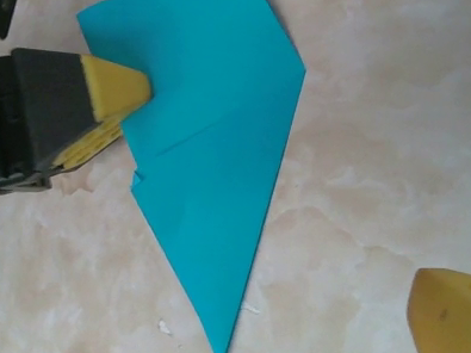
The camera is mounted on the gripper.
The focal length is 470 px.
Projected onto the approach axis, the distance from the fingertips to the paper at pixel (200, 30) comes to 172 mm.
